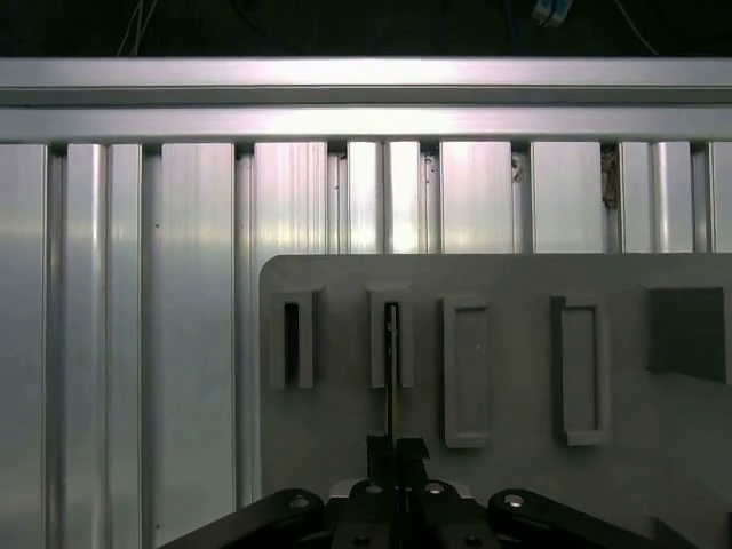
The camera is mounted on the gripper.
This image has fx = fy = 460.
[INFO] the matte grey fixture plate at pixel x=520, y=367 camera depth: 7.3 inches
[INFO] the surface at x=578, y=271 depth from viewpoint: 7.4 inches
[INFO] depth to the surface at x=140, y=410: 7.5 inches
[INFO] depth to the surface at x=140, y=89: 7.6 inches
